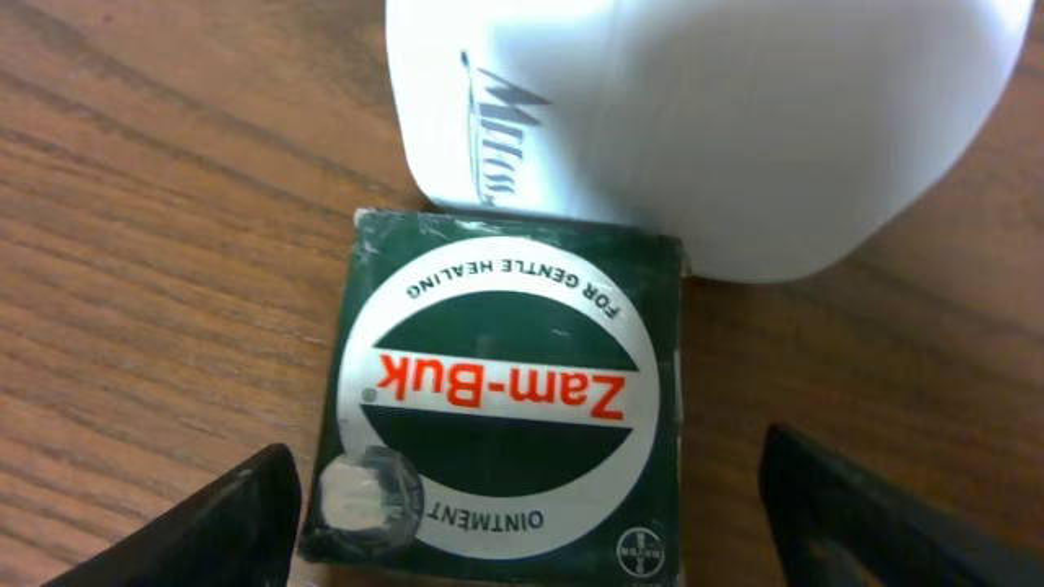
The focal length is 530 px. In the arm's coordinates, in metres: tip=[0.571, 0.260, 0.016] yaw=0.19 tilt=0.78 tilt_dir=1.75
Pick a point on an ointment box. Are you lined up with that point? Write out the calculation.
Ointment box: pixel (509, 406)
Where the gripper would land if it went straight down: (516, 485)
Offset right in the picture ~ -0.002 m
Offset up in the picture ~ 0.013 m
Picture right, in the arm's axes = (cos(yaw), sin(yaw)) = (cos(0.19), sin(0.19)) = (0.982, 0.189)
Picture up, in the arm's axes = (-sin(yaw), cos(yaw)) = (-0.189, 0.982)
Move = offset right * picture right + offset up * picture up = -0.002 * (0.982, 0.189) + 0.013 * (-0.189, 0.982) = (-0.004, 0.012) m
New position = tip + move = (0.571, 0.260) + (-0.004, 0.012) = (0.567, 0.272) m
Distance to move = sqrt((-0.004)**2 + 0.012**2) = 0.013 m
Lined up (within 0.02 m)? 0.013 < 0.02, so yes
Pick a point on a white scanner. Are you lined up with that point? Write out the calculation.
White scanner: pixel (716, 113)
Where the gripper would land if it went straight down: (516, 485)
Offset right in the picture ~ 0.028 m
Offset up in the picture ~ 0.053 m
Picture right, in the arm's axes = (cos(yaw), sin(yaw)) = (cos(0.19), sin(0.19)) = (0.982, 0.189)
Picture up, in the arm's axes = (-sin(yaw), cos(yaw)) = (-0.189, 0.982)
Move = offset right * picture right + offset up * picture up = 0.028 * (0.982, 0.189) + 0.053 * (-0.189, 0.982) = (0.017, 0.057) m
New position = tip + move = (0.571, 0.260) + (0.017, 0.057) = (0.588, 0.317) m
Distance to move = sqrt(0.017**2 + 0.057**2) = 0.059 m
Lined up (within 0.02 m)? 0.059 >= 0.02, so no
